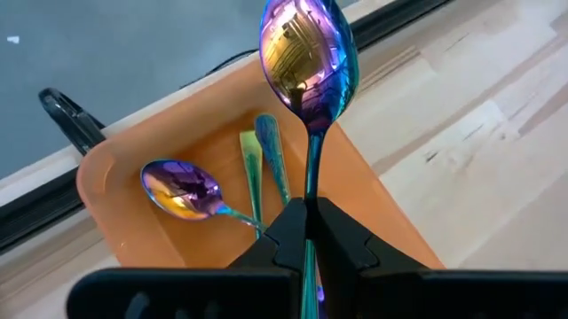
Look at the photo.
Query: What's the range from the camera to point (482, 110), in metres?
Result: 0.255 metres.
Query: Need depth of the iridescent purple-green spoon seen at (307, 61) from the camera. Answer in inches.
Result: 3.6 inches.
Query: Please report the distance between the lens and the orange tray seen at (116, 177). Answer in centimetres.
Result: 15.3 centimetres.
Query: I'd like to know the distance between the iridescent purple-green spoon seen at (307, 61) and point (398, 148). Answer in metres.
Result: 0.167 metres.
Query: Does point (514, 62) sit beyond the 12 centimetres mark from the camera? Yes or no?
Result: Yes.
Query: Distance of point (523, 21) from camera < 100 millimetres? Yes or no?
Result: No.
